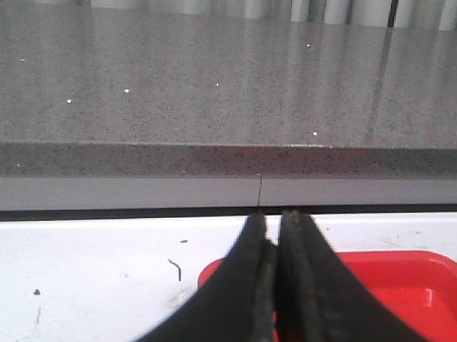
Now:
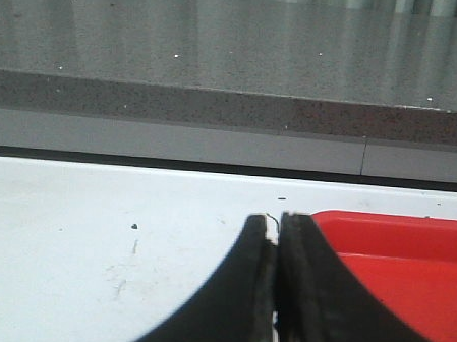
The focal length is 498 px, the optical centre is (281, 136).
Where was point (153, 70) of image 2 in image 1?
[45, 124]
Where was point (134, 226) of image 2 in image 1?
[36, 292]
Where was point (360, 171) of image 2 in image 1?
[258, 202]
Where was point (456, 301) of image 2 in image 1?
hidden
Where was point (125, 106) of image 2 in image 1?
[18, 165]
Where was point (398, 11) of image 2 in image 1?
[294, 20]
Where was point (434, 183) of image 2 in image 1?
[324, 207]
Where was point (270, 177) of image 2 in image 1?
[173, 216]
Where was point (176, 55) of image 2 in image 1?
[69, 100]
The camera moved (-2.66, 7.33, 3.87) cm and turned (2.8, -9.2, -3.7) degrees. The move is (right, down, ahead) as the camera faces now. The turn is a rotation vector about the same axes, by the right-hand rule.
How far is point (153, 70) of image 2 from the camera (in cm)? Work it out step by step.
Same point in image 1: (45, 124)
Lens distortion: small
With the camera's turn undone = (45, 124) rotated by (-2.8, 9.2, 3.7) degrees = (137, 137)
Disparity in y = 137 - 70 = 67 px
Pixels from centre = 137 - 136 = 1 px
Depth = (focal length × move down - pixels from centre × move ahead) / disparity = (498 × 7.33 - 1 × 3.87) / 67 = (3650.34 - 3.87) / 67 = 3646.47 / 67 = 54.4 cm
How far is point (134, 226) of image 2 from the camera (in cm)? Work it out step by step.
Same point in image 1: (36, 292)
Lens distortion: small
With the camera's turn undone = (36, 292) rotated by (-2.8, 9.2, 3.7) degrees = (116, 295)
Disparity in y = 295 - 226 = 69 px
Pixels from centre = 295 - 136 = 159 px
Depth = (focal length × move down - pixels from centre × move ahead) / disparity = (498 × 7.33 - 159 × 3.87) / 69 = (3650.34 - 615.33) / 69 = 3035.01 / 69 = 44.0 cm
